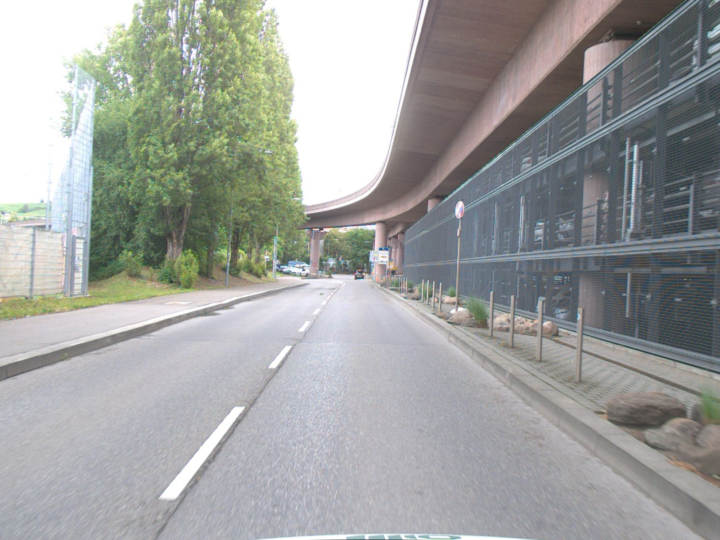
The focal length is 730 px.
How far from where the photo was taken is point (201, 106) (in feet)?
119

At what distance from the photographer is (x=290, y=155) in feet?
229

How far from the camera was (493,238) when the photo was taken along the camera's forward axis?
29.7 metres

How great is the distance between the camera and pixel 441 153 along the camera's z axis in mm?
58711

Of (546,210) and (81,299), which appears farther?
(81,299)

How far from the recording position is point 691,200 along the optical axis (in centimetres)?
1206

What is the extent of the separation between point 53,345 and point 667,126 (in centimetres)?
1129

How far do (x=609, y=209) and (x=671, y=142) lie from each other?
1.87m

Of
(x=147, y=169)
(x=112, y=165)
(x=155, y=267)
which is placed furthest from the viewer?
(x=155, y=267)

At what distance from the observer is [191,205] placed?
3644 cm

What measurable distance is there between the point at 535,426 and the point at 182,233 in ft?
114

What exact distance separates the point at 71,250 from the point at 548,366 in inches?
762

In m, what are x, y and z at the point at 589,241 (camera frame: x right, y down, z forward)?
(5.50, -0.64, 17.34)

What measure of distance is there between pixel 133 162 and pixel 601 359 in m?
33.4

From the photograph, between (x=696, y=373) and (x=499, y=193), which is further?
(x=499, y=193)

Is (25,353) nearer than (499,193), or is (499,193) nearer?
(25,353)

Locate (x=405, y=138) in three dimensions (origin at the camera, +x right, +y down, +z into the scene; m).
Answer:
(3.36, -9.33, 54.08)

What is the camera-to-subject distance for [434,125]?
47903 mm

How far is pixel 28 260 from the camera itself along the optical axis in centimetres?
2208

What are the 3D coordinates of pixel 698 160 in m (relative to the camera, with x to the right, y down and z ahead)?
(5.57, -1.71, 11.93)

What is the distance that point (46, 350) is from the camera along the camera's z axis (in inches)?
432

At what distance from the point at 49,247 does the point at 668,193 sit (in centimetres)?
1873

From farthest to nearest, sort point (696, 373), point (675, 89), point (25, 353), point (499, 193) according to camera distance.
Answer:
1. point (499, 193)
2. point (675, 89)
3. point (696, 373)
4. point (25, 353)
